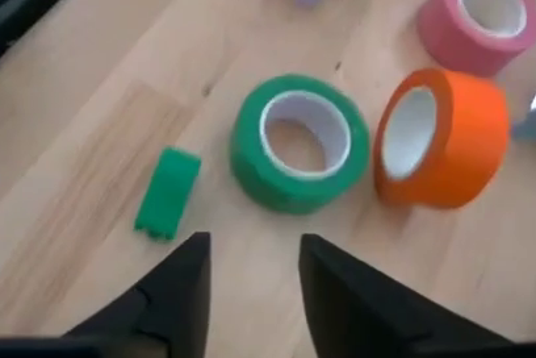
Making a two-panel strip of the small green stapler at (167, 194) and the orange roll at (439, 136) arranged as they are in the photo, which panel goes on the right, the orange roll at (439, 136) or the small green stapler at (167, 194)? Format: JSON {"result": "the orange roll"}
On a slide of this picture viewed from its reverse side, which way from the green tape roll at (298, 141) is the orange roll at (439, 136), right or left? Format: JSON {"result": "left"}
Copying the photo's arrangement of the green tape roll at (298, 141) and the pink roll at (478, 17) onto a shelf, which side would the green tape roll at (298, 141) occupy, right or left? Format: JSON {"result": "left"}
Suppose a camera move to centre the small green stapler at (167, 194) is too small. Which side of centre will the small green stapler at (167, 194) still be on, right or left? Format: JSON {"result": "left"}
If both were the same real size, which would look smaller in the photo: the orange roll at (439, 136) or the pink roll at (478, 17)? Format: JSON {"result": "the pink roll"}
